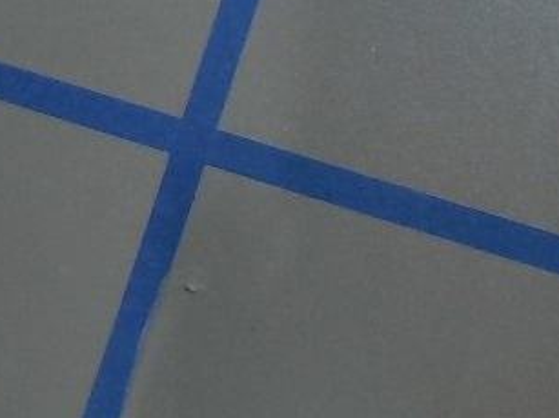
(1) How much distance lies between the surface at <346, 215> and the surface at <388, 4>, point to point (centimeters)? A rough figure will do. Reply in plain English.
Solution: Measured in 3D, the distance from the surface at <346, 215> to the surface at <388, 4> is 6 centimeters.
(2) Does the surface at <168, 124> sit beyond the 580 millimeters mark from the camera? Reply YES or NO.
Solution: NO
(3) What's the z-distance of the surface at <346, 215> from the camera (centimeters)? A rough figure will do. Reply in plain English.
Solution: The distance from the camera to the surface at <346, 215> is 22 centimeters.
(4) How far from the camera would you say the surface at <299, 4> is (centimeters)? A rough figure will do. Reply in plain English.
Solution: The distance from the camera to the surface at <299, 4> is 23 centimeters.
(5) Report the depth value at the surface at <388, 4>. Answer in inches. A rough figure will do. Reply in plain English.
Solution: The surface at <388, 4> appears at a camera distance of 9 inches.
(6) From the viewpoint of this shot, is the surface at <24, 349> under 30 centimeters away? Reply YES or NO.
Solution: YES
